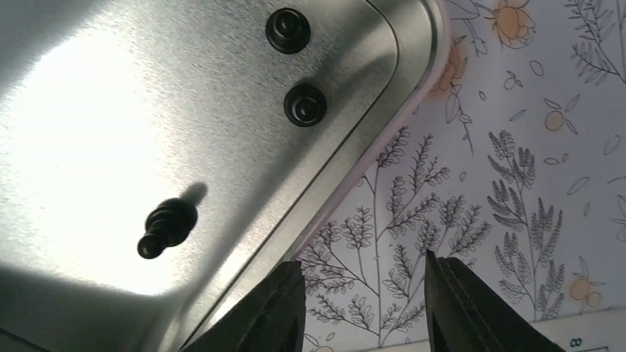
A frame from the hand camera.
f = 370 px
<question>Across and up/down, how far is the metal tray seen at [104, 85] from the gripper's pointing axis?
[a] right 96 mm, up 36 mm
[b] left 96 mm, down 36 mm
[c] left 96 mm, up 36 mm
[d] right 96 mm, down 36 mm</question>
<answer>[c]</answer>
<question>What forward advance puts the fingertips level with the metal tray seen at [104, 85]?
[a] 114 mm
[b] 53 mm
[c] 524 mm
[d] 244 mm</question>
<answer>[b]</answer>
